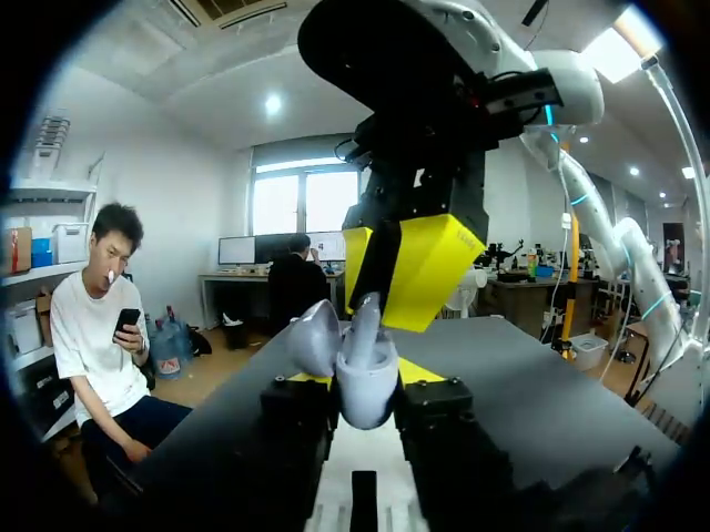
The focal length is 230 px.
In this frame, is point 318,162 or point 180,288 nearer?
point 180,288

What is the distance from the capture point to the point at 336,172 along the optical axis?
2.930m

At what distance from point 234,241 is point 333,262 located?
4.067 feet

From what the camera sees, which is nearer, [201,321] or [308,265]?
[308,265]

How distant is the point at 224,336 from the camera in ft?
7.413

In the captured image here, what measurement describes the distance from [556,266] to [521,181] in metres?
1.222

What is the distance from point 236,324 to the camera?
195.5 cm

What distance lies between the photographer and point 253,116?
80.67 inches

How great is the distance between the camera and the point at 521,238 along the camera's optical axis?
8.335ft

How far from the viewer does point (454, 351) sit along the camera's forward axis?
1.538ft

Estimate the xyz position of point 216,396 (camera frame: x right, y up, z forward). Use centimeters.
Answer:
(-24.3, -20.5, 28.4)

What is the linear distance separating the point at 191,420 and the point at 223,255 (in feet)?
8.931

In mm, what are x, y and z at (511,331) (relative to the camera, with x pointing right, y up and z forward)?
(407, -169, 542)

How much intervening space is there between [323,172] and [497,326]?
2.932 meters

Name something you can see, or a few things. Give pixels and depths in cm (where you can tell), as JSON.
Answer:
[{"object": "open case", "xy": [366, 398], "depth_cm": 7.4}, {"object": "earbud", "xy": [366, 316]}]

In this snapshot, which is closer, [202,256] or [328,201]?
[202,256]

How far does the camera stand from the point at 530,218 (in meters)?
2.498

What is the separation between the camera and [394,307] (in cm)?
7.3
